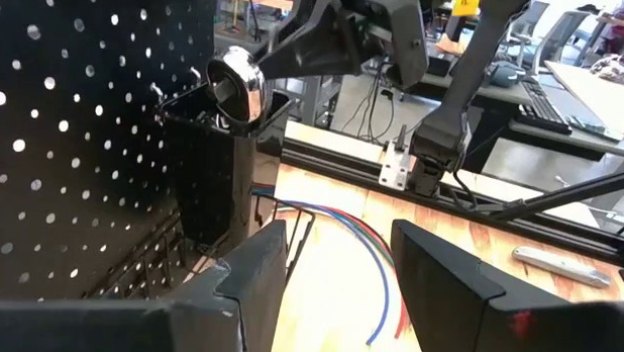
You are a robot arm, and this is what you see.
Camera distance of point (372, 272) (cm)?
46.6cm
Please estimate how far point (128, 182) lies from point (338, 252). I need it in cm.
31.8cm
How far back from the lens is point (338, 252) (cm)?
49.0cm
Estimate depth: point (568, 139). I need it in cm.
96.8cm
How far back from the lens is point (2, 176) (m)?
0.165m
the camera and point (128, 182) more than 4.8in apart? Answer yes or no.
yes
